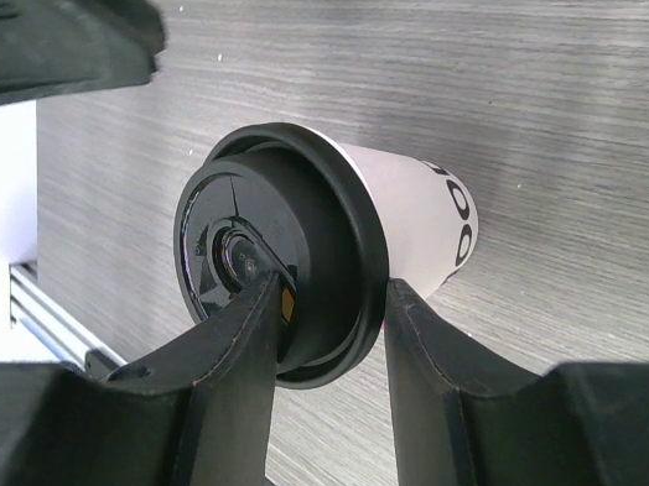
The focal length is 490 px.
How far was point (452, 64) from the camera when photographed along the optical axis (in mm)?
228

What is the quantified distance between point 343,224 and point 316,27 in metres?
0.182

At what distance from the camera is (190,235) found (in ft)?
0.558

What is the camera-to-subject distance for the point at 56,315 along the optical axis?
55.8 cm

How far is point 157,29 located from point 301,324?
11.5cm

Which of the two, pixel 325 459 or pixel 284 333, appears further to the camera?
pixel 325 459

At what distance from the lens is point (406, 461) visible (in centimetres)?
9.8

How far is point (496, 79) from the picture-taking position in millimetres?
216

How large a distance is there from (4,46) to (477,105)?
183 millimetres

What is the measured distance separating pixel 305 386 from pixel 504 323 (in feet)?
0.391

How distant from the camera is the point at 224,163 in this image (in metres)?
0.147

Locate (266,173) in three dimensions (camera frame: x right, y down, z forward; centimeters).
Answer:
(-1.6, -2.0, 13.8)

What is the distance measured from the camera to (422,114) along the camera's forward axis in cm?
24.1

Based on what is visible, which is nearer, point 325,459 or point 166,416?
point 166,416

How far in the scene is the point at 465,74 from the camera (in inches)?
8.84

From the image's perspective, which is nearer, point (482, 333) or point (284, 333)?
point (284, 333)

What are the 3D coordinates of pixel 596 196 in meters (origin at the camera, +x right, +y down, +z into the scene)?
(0.113, -0.020, 0.197)

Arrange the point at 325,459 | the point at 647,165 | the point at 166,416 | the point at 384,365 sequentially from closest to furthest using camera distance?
the point at 166,416 < the point at 647,165 < the point at 384,365 < the point at 325,459

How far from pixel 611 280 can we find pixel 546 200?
42mm

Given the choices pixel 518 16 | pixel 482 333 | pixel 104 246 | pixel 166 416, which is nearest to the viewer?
pixel 166 416

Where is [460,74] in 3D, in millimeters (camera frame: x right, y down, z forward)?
(64, -80, 226)

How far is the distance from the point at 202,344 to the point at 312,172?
0.215 ft

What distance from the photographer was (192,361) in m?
0.083
